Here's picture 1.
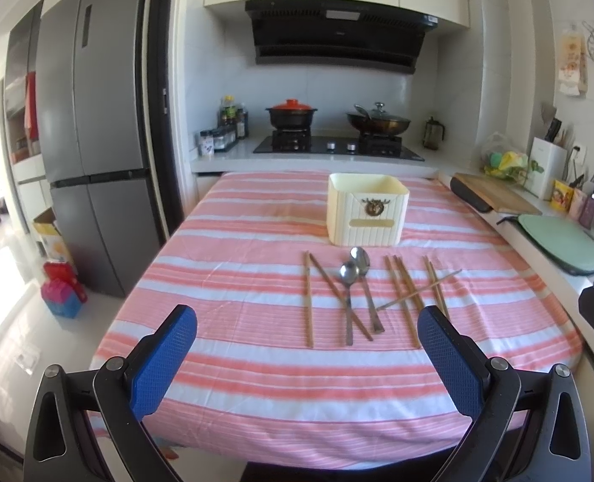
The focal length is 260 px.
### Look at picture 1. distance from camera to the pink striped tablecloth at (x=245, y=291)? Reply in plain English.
As far as I can tell, the pink striped tablecloth at (x=245, y=291) is 43.9 cm from the camera.

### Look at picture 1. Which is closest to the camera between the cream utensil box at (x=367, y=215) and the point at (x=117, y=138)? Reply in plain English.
The cream utensil box at (x=367, y=215) and the point at (x=117, y=138) differ in depth, and the closer of them is the cream utensil box at (x=367, y=215).

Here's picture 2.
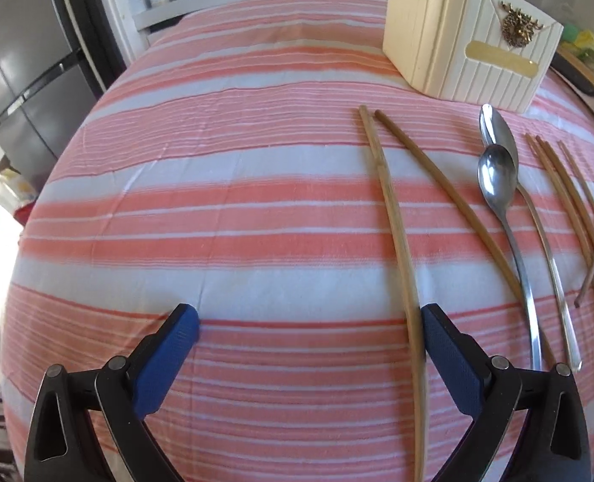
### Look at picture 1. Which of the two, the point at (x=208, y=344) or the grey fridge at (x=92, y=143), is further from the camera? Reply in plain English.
Between the grey fridge at (x=92, y=143) and the point at (x=208, y=344), the one that lies farther from the camera is the grey fridge at (x=92, y=143).

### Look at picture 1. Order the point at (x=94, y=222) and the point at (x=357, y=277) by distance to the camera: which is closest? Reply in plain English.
Between the point at (x=357, y=277) and the point at (x=94, y=222), the nearer to the camera turns out to be the point at (x=357, y=277).

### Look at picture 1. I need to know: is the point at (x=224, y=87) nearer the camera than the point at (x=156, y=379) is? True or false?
false

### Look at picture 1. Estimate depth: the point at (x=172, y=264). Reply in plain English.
The point at (x=172, y=264) sits 49.6 cm from the camera.

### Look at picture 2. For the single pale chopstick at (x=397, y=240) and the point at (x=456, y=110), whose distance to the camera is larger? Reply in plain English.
Between the point at (x=456, y=110) and the single pale chopstick at (x=397, y=240), the one that lies farther from the camera is the point at (x=456, y=110).

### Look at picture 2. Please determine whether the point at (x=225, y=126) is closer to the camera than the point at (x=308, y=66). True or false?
true

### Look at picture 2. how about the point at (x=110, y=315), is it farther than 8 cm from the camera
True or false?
true

